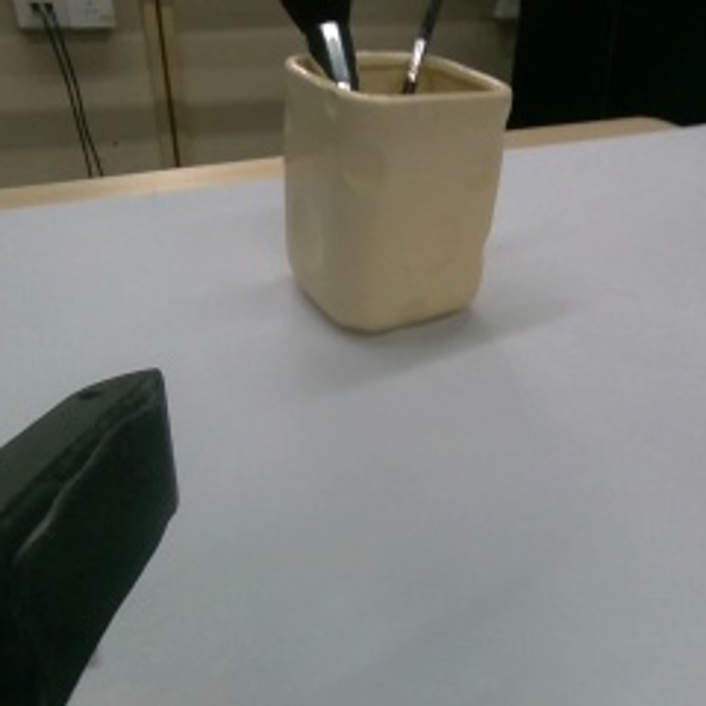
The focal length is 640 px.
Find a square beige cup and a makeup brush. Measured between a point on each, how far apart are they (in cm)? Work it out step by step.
Square beige cup: pixel (392, 154), depth ≈ 24.6 cm
Makeup brush: pixel (419, 51), depth ≈ 30.4 cm
Difference in the image plane ≈ 6.9 cm
Depth difference = 30.4 - 24.6 = 5.8 cm
Straight-line distance = sqrt(difference in the image plane^2 + depth difference^2) = sqrt(6.9^2 + 5.8^2) = 9.0 cm
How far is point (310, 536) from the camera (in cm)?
20.6
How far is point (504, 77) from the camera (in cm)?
185.7
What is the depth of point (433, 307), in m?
0.31
